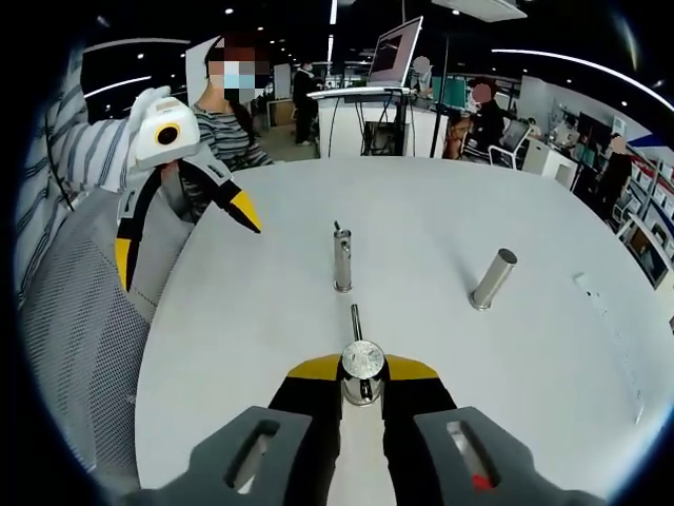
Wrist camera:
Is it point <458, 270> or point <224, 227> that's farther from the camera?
point <224, 227>
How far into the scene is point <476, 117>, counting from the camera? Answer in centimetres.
155.9
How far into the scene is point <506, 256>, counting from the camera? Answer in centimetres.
15.5
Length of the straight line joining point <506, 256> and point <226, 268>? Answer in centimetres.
28.5
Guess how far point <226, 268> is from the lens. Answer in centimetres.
23.1
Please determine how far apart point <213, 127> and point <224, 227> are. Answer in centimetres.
50.2
